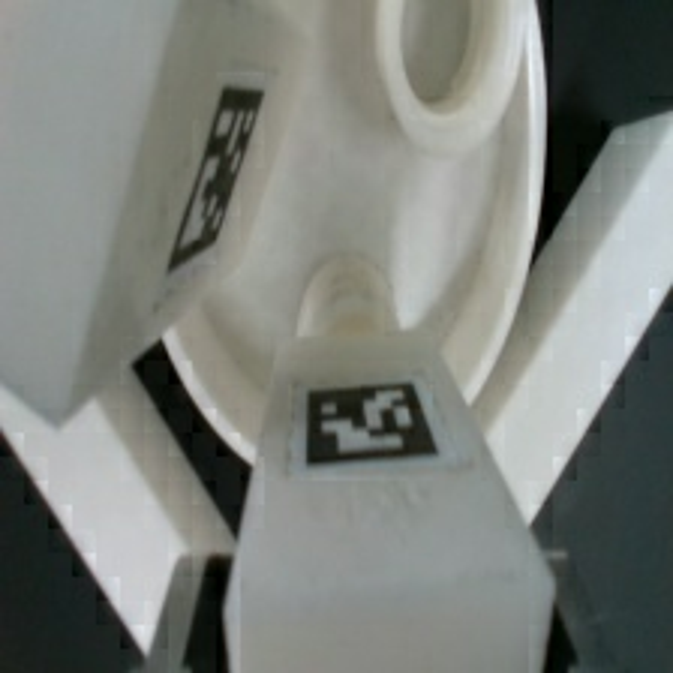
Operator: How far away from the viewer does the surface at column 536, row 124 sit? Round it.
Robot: 4 inches
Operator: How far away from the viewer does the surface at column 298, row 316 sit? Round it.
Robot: 5 inches
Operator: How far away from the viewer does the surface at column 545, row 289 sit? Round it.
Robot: 6 inches
